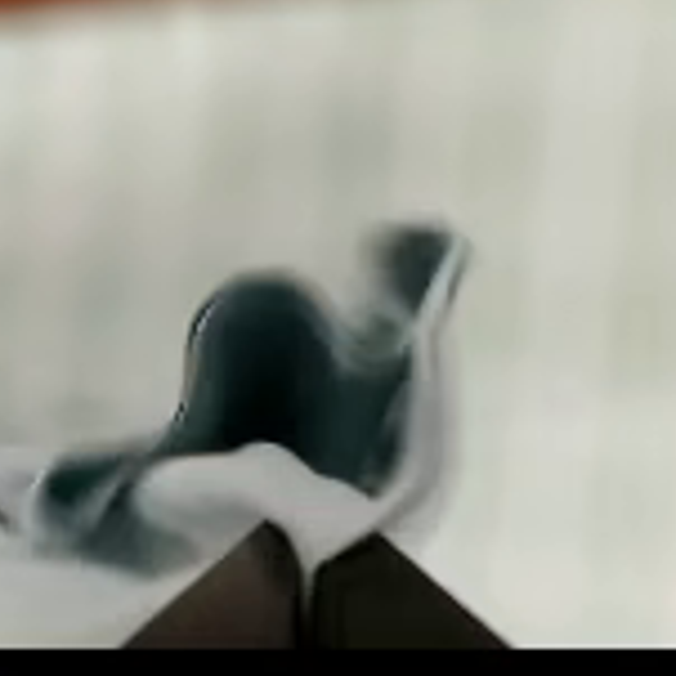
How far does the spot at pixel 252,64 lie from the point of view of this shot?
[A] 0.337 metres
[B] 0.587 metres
[B]
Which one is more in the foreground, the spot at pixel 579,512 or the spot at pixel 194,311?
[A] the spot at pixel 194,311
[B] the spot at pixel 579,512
[B]
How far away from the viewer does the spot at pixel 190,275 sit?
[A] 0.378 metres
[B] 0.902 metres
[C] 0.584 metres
[C]
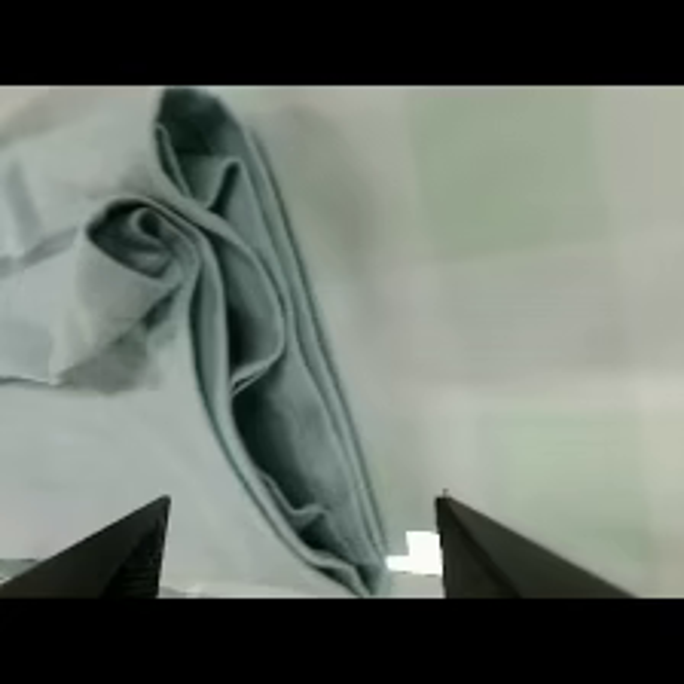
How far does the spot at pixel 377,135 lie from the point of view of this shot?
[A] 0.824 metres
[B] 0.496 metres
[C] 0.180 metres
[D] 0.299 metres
[C]
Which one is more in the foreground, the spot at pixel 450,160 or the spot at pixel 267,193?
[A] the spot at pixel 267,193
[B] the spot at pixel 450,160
[B]
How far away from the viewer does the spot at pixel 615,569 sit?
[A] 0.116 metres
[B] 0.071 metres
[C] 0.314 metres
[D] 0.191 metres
[D]
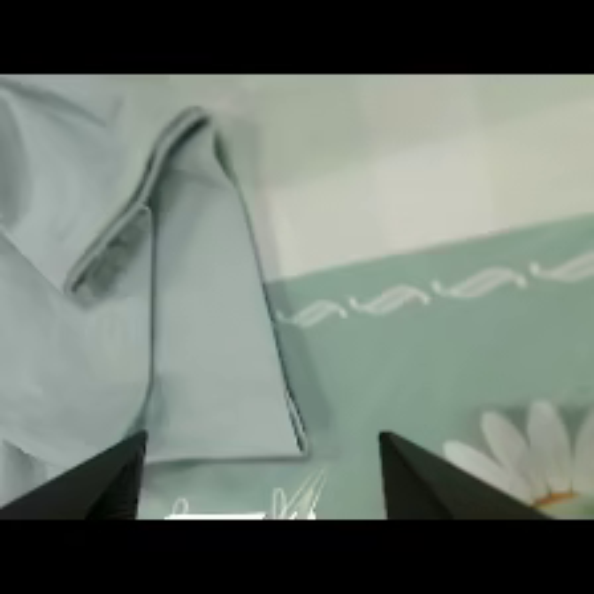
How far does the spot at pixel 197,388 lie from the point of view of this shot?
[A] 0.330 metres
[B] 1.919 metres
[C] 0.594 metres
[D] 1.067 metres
[A]
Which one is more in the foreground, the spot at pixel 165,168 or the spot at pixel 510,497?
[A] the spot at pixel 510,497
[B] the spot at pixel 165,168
[A]
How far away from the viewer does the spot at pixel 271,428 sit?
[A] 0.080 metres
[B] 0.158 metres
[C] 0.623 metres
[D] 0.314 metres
[D]
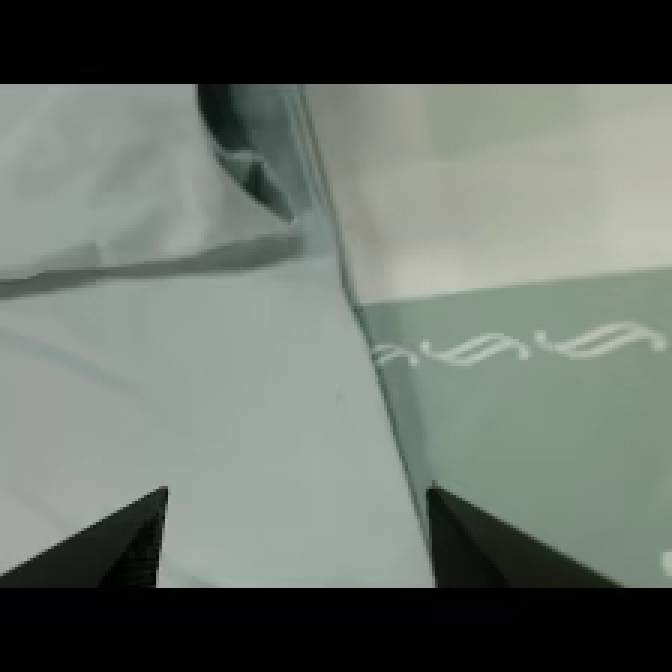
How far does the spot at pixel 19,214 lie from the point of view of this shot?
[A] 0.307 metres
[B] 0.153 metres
[A]
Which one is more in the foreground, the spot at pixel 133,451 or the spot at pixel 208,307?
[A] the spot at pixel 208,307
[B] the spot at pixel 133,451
[A]
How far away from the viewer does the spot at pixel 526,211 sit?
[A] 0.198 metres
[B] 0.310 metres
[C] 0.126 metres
[A]
